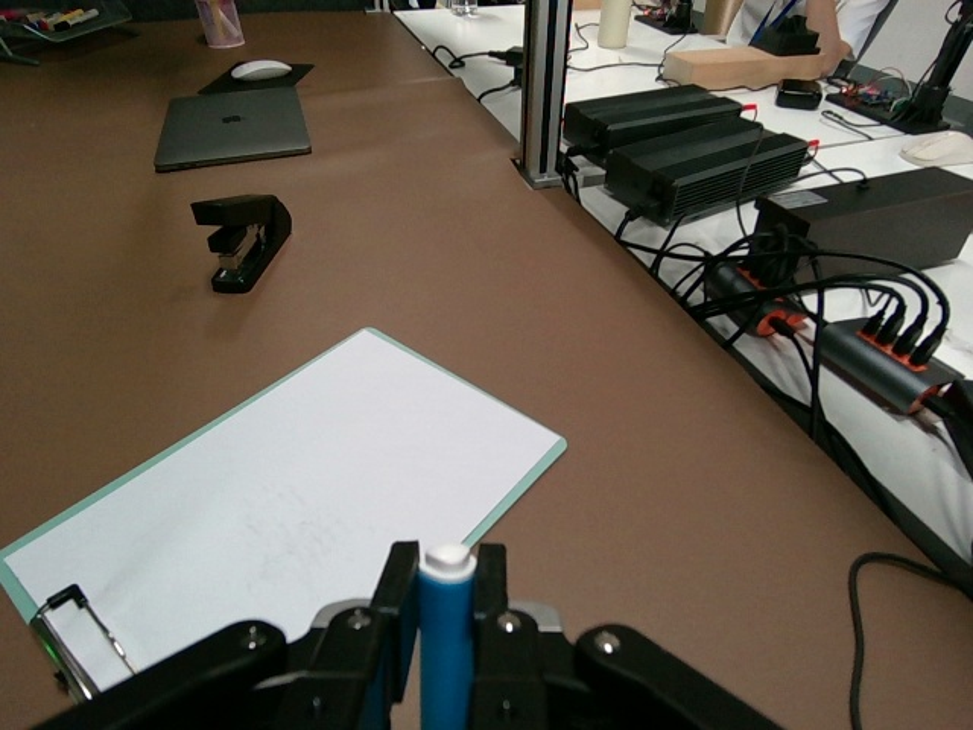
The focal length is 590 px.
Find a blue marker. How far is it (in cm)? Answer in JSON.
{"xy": [447, 569], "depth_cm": 14.1}
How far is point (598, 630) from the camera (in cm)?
11.4
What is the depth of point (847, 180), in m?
0.800
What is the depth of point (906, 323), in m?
0.547
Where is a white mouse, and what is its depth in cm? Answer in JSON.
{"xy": [254, 69], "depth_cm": 113.7}
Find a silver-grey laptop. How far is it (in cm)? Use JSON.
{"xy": [237, 125], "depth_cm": 91.6}
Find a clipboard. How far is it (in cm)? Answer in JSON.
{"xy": [268, 517], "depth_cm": 38.0}
